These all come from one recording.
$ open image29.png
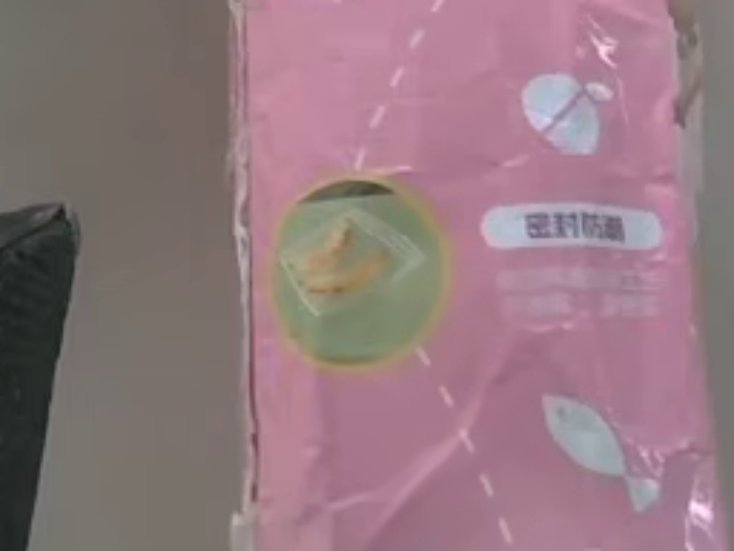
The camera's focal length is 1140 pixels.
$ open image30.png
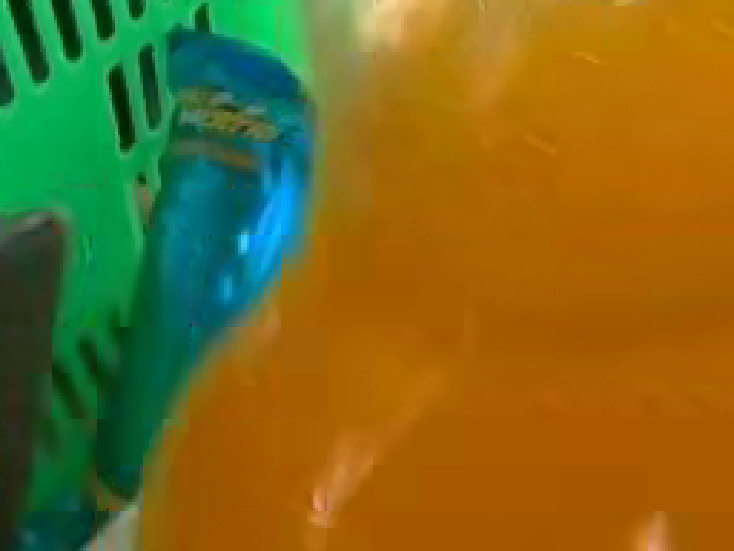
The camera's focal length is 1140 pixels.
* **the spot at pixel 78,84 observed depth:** 0.337 m
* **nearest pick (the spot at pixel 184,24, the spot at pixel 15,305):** the spot at pixel 15,305
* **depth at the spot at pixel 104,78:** 0.344 m
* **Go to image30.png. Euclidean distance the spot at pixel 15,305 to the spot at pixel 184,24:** 0.278 m
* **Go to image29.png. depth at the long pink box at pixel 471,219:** 0.129 m
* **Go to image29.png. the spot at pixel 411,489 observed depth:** 0.124 m
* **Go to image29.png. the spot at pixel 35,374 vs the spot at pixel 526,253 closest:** the spot at pixel 35,374
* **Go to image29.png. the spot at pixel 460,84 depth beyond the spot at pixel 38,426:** 0.038 m
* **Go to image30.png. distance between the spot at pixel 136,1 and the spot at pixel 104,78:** 0.026 m
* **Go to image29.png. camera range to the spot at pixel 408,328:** 0.128 m
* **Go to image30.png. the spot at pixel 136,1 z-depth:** 0.341 m
